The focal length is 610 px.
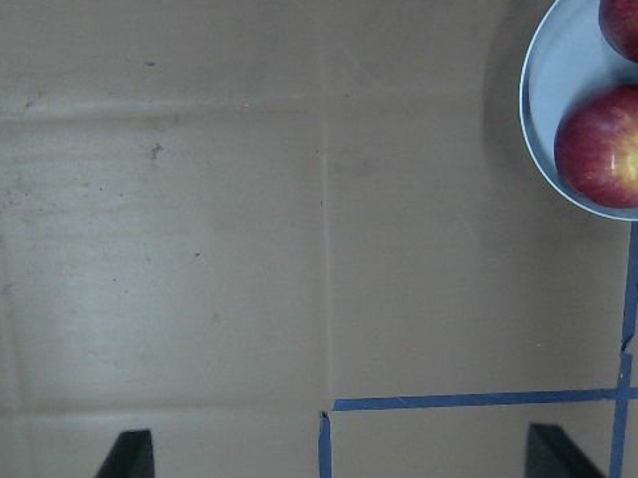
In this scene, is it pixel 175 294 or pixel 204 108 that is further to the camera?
pixel 175 294

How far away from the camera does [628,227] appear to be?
462 mm

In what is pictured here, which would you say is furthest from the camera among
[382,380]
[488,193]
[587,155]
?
[382,380]

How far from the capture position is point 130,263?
45.0 centimetres

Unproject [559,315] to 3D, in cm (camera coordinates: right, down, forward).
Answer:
(18.3, 5.9, 47.6)

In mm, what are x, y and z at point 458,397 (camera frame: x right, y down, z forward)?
(109, 124, 489)

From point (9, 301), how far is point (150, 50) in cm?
21.6

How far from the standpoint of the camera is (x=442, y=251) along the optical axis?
460mm

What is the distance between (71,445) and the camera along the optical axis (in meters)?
0.482

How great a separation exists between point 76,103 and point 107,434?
0.259m

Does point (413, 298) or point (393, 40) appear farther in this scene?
point (413, 298)

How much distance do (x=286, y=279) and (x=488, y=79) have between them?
8.04 inches

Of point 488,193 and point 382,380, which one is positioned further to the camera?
point 382,380

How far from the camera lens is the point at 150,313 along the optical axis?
1.509 ft

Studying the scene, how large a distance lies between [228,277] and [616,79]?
0.308 m

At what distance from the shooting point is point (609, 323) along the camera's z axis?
48.0 cm

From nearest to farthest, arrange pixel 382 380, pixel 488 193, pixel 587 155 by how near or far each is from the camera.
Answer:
pixel 587 155 < pixel 488 193 < pixel 382 380

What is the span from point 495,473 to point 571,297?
0.158 meters

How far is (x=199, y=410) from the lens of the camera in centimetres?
48.1

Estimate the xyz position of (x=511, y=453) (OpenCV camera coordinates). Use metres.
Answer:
(0.154, 0.173, 0.503)

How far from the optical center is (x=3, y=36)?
408mm

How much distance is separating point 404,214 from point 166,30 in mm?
213

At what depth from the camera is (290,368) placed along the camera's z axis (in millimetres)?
476
